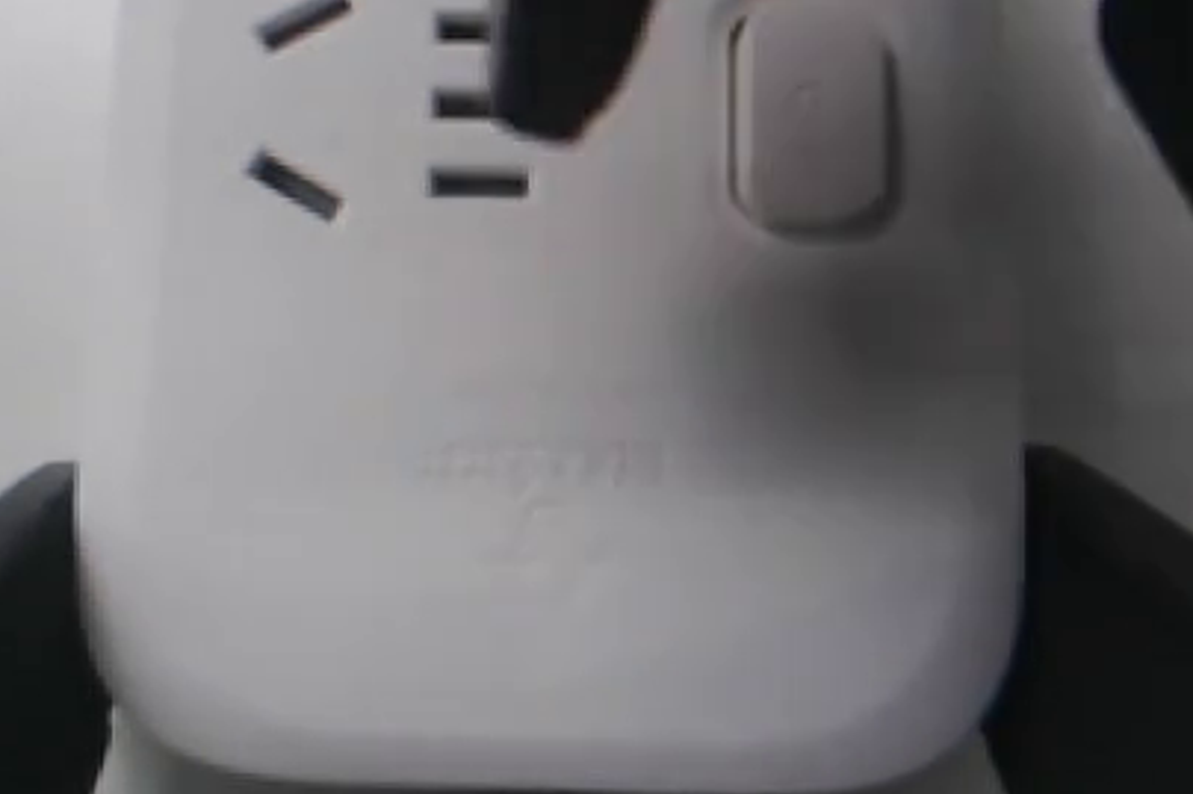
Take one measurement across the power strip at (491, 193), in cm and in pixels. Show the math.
Real size ≈ 6.6 cm
Endpoints: (116, 193), (987, 193)
Apparent size = 987 − 116 = 871 px
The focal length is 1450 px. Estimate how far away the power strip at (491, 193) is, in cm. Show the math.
Depth = focal length × real size ÷ apparent size = 1450 × 6.6 ÷ 871 = 11.0 cm
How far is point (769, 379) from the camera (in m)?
0.11
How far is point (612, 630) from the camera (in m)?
0.10
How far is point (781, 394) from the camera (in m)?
0.11
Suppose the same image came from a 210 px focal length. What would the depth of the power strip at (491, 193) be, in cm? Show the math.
Depth = focal length × real size ÷ apparent size = 210 × 6.6 ÷ 871 = 1.6 cm
